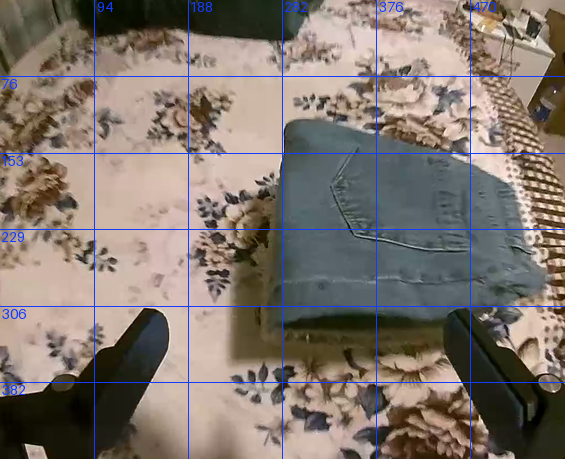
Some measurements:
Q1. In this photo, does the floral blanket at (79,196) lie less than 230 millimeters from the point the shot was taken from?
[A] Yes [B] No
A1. [B] No

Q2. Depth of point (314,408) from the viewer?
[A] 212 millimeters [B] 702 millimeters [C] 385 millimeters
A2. [C] 385 millimeters

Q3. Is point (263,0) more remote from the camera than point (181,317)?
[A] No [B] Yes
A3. [B] Yes

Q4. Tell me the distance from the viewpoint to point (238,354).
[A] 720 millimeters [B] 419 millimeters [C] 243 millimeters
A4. [B] 419 millimeters

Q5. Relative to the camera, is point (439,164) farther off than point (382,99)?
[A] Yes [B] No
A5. [B] No

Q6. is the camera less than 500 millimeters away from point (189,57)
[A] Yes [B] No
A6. [B] No

